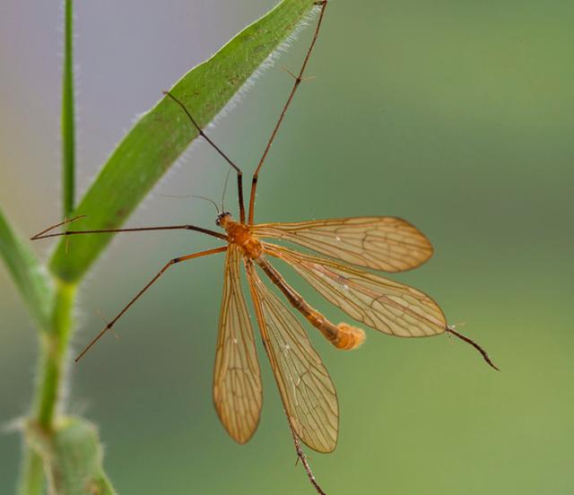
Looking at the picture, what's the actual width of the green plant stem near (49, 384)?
3 millimetres
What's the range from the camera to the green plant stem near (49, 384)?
120 millimetres
